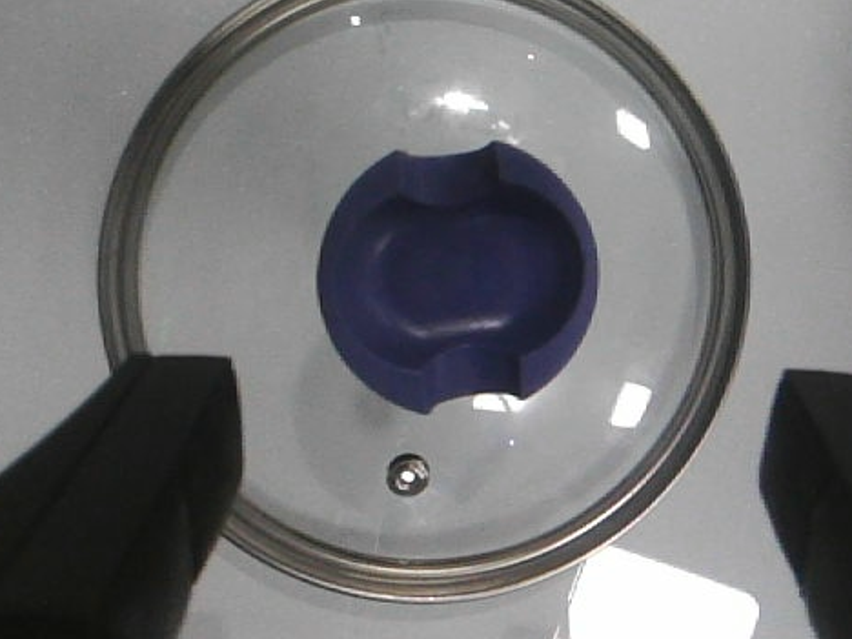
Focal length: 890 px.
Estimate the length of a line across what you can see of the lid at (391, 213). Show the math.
Actual size: about 17.5 cm
Edges: (253, 4), (608, 540)
Size in pixels = sqrt((608 - 253)^2 + (540 - 4)^2) = 643 px
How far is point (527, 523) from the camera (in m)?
0.249
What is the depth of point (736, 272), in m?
0.256
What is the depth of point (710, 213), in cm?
26.0
